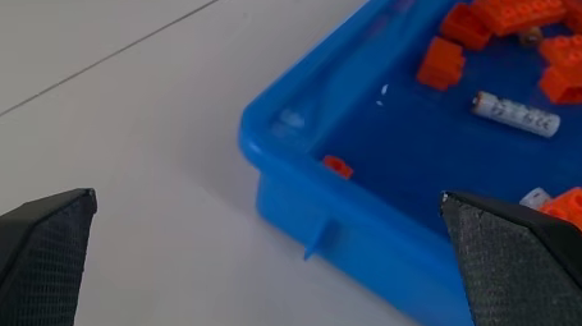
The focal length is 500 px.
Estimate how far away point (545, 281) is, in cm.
7.0
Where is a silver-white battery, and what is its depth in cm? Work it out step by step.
Position in the image: (505, 111)
Endpoints: (474, 101), (558, 128)
Span in the image = √((558 − 474)² + (128 − 101)²) = 88 px
Physical span ≈ 4.7 cm
Distance = focal length × physical span / span in the image = 500 × 4.7 / 88 = 26.7 cm
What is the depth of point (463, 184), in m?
0.251
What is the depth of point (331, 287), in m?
0.214
